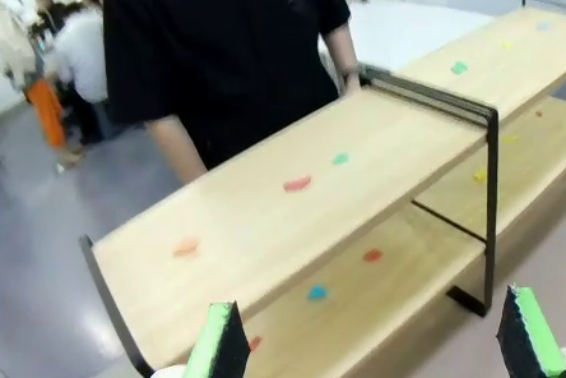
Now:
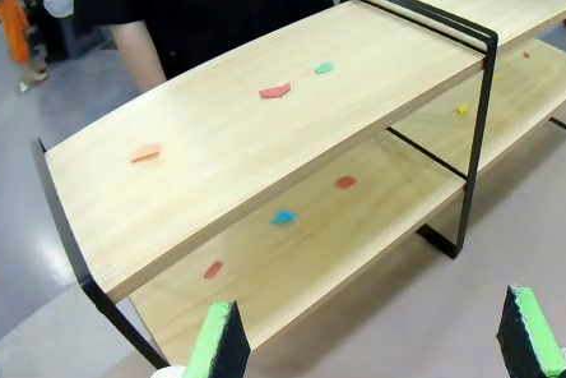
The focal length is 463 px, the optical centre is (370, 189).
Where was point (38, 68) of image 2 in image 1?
[74, 149]
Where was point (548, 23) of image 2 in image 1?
[551, 87]
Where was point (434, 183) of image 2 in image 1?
[455, 249]
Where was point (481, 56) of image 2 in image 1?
[483, 131]
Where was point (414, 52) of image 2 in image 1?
[422, 134]
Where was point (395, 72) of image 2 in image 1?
[405, 155]
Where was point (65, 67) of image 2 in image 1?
[101, 148]
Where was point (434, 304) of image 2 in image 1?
[466, 363]
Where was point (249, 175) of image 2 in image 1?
[278, 263]
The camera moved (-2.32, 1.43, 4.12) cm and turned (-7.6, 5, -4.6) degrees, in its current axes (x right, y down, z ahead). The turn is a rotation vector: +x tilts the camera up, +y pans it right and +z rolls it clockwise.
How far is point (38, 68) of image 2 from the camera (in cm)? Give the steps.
Match in image 1: (74, 149)
Lens distortion: too large to triangulate
Depth by eye ≈ 265.6 cm
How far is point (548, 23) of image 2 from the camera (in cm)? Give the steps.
Match in image 1: (551, 87)
Lens distortion: too large to triangulate
Depth by eye ≈ 50.1 cm
